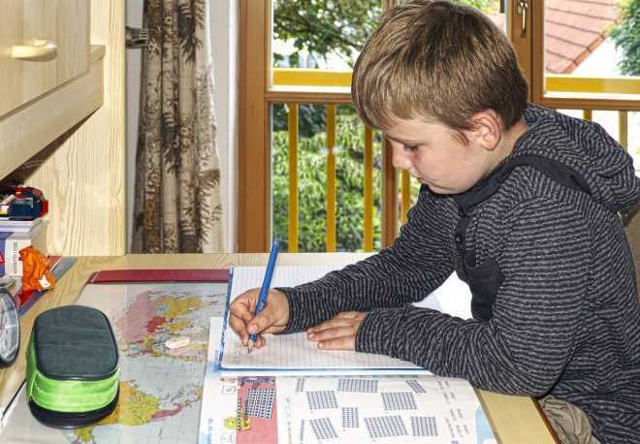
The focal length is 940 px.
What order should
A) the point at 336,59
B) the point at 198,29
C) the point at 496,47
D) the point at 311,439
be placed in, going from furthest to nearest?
the point at 336,59
the point at 198,29
the point at 496,47
the point at 311,439

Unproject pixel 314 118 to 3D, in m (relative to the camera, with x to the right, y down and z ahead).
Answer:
(-0.02, -0.36, 3.29)

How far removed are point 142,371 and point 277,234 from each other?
2.27m

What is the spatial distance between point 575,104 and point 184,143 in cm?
128

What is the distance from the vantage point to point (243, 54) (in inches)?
116

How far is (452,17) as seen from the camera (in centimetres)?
104

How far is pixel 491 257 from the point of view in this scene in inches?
42.8

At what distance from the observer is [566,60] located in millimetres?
3098

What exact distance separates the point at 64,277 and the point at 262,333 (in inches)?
16.3

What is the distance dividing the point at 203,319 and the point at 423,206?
34cm

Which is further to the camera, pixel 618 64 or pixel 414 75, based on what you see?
pixel 618 64

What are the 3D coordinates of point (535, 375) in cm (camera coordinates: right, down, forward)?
(23, 16, 98)

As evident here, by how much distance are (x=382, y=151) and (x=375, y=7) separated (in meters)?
0.48

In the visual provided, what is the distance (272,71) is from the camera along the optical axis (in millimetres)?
3012

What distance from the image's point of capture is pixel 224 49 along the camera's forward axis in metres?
2.79

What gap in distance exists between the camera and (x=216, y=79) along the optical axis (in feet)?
9.21

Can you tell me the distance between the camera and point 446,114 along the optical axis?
1.01 m

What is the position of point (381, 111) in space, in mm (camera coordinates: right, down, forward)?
(67, -122, 1028)

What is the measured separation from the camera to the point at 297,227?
330 centimetres

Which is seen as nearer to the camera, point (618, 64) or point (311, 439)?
point (311, 439)

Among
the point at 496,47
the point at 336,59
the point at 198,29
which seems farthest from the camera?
the point at 336,59

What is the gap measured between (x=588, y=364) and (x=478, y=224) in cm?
22

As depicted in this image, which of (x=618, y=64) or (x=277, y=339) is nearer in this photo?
(x=277, y=339)
